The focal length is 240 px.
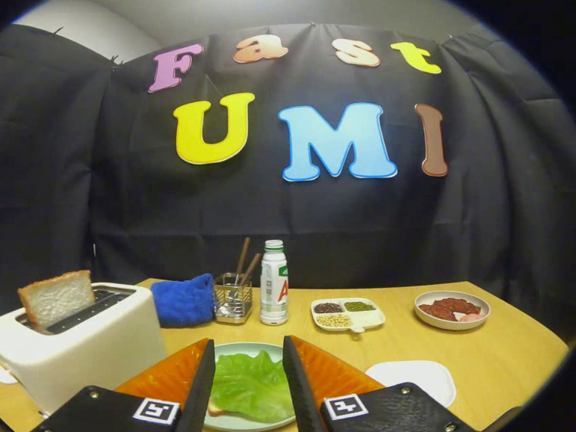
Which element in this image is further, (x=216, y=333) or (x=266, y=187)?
(x=266, y=187)

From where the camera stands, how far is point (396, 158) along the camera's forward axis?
720 mm

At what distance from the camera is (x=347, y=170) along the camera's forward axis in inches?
29.03

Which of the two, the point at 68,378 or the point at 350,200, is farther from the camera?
the point at 350,200

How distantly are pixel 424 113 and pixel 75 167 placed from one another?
1.436 metres

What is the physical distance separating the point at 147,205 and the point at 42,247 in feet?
1.682

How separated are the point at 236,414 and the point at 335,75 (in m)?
1.069

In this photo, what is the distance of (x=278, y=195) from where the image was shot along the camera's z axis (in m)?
0.769

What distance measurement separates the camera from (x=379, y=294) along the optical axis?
66.4 cm

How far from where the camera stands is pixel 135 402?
4.5 cm

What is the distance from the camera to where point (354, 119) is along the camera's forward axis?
73.4 cm

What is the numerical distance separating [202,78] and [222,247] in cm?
81.0

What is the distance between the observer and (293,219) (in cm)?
75.8

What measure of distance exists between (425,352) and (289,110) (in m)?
0.855

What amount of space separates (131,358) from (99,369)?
2.11 inches

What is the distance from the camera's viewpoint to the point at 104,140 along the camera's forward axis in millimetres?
841

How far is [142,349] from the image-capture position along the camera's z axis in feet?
0.648

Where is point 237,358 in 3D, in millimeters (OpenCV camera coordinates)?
(-68, 243, 302)

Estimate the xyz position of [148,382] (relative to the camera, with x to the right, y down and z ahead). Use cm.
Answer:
(-5.6, 8.0, 6.7)

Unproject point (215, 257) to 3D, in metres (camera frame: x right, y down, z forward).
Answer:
(-0.242, 0.158, 0.785)

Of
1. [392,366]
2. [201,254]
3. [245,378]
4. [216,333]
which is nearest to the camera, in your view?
[245,378]

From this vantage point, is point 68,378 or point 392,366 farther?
point 392,366

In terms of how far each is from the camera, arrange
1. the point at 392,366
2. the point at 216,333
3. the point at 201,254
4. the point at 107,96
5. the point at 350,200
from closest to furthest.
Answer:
the point at 392,366, the point at 216,333, the point at 350,200, the point at 201,254, the point at 107,96
